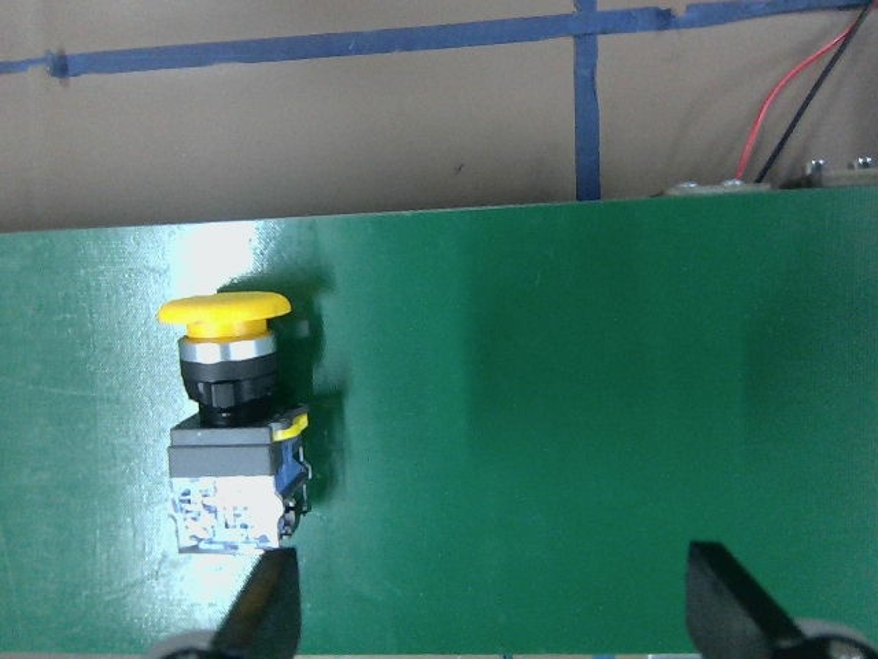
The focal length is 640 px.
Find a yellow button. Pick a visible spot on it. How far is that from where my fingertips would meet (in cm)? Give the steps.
Where the fingertips would meet: at (488, 559), depth: about 16.0 cm
Yellow button: at (221, 316), depth: about 19.3 cm
Forward = object depth - fingertip depth = 19.3 - 16.0 = 3.3 cm
Right of the fingertips: about -7.8 cm
Down from the fingertips: about -6.2 cm
Distance = sqrt(forward^2 + right^2 + down^2) = sqrt(3.3^2 + (-7.8)^2 + (-6.2)^2) = 10.5 cm
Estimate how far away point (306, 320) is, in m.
0.218
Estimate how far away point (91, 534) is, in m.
0.226
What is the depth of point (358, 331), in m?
0.216
